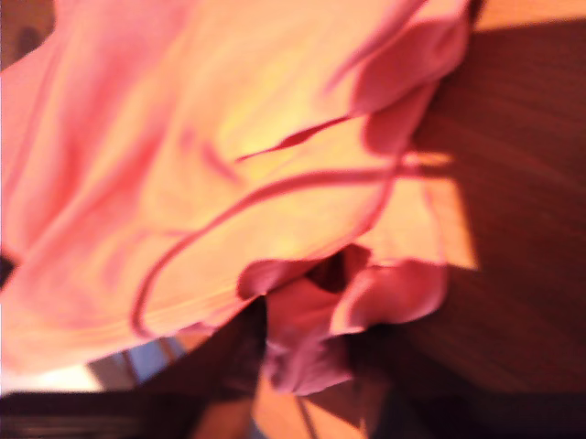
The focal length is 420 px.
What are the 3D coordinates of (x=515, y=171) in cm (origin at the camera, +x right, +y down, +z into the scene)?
(5.1, -1.1, 9.8)

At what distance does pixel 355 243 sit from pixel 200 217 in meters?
0.056

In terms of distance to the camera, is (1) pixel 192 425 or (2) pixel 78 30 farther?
(2) pixel 78 30

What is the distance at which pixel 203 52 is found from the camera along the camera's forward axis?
0.138 m

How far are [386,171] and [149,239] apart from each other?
0.094 m

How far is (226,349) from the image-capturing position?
0.309 ft

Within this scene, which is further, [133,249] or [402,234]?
[133,249]

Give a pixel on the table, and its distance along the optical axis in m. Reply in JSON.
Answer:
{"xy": [521, 230], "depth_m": 0.099}

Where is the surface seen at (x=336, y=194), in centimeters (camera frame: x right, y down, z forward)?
(1.0, -0.7, 11.0)

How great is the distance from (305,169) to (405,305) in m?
0.044

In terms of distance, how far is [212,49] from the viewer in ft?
0.442

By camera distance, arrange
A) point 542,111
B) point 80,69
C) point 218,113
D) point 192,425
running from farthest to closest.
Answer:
point 80,69 > point 218,113 > point 542,111 > point 192,425

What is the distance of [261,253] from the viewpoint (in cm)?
12.2

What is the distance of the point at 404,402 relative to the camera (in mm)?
79

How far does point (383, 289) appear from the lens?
10.4cm

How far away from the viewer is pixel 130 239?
6.32 inches

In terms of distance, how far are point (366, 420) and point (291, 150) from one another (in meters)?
0.074

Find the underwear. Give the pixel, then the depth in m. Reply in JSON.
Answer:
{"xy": [229, 184], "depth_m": 0.131}

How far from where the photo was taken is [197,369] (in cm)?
8.6
